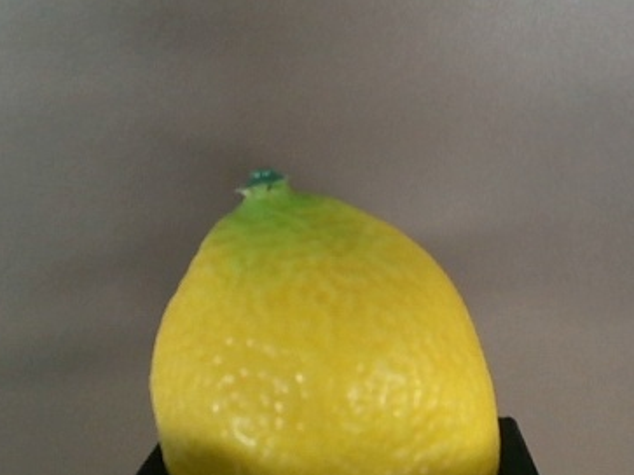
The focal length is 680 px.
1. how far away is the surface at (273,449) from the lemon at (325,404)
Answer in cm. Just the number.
1.2
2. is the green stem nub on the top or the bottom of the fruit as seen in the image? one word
top
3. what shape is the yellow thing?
rounded, tapering to a stem
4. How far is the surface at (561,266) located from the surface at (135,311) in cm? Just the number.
16.6
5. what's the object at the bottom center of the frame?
It's a yellow lemon, possibly a fake one.
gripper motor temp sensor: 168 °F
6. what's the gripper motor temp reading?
The gripper motor temp reads 168 °F.
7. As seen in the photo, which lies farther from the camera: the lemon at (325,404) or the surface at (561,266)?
surface at (561,266)
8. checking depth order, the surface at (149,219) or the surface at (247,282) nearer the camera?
surface at (247,282)
